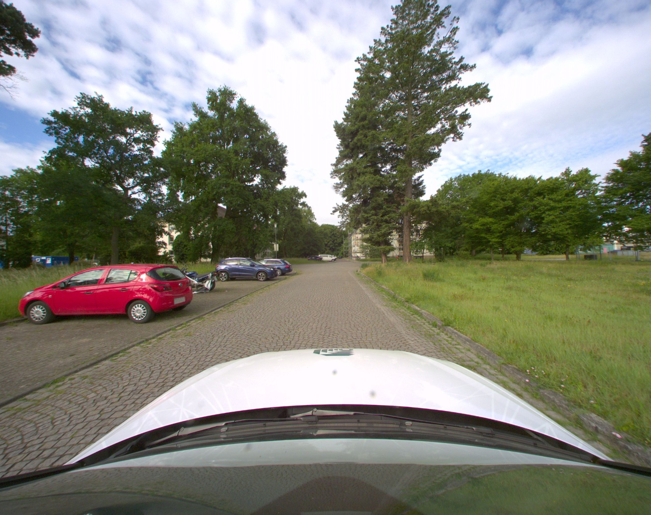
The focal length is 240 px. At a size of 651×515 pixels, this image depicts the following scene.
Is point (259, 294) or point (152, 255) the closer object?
point (259, 294)

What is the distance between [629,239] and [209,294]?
30.8 metres

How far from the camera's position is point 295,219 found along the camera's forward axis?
70.5 m

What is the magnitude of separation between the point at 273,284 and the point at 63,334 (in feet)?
32.8

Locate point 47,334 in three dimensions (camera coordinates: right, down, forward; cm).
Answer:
(-623, 170, 537)

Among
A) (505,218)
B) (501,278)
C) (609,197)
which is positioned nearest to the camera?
(501,278)

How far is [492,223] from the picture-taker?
30.0 m

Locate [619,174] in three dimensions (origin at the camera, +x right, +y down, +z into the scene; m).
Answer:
(23.80, -6.57, 20.02)

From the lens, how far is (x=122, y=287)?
20.3 ft

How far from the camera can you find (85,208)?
24077 millimetres

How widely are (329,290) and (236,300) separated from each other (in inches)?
152

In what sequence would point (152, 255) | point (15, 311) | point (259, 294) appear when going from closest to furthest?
point (15, 311) < point (259, 294) < point (152, 255)

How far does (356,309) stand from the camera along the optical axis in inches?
268

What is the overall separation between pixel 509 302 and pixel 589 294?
11.7 feet

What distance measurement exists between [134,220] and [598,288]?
36083 mm

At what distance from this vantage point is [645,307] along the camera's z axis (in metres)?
5.79

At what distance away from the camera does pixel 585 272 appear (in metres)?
13.5

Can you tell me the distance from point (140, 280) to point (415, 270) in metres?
14.6

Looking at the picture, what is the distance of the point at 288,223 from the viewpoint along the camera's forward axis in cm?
7058

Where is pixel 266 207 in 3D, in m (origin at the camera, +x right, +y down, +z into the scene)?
(-9.26, -7.03, 35.69)

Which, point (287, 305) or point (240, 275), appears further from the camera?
point (240, 275)

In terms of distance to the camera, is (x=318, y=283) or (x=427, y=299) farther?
(x=318, y=283)

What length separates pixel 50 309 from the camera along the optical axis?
20.4 feet
